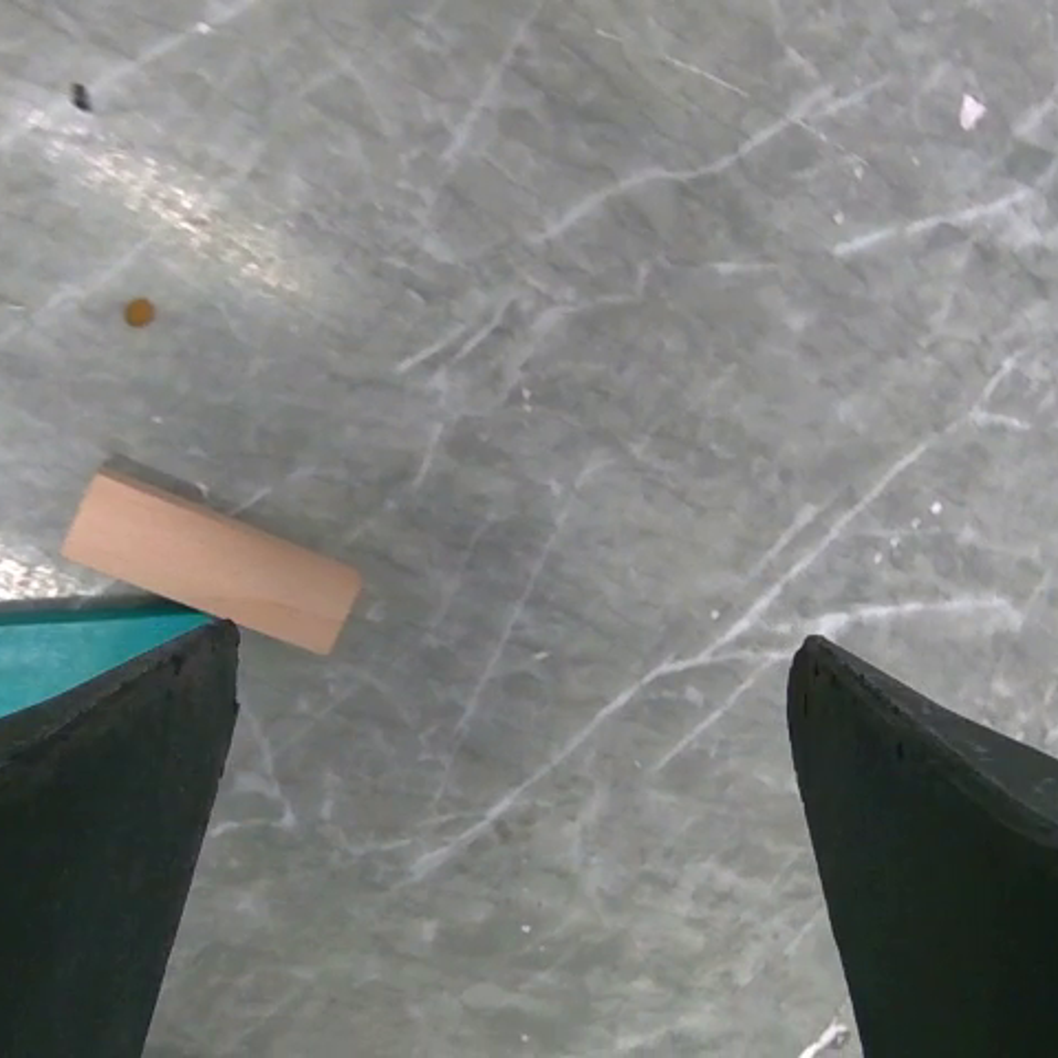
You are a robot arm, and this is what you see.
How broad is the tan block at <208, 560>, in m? Approx. 0.026 meters
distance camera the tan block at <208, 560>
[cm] Approx. 25.4 centimeters
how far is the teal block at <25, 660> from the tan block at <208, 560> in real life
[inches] Approx. 2.1 inches
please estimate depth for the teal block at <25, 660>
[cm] Approx. 24.6 centimeters
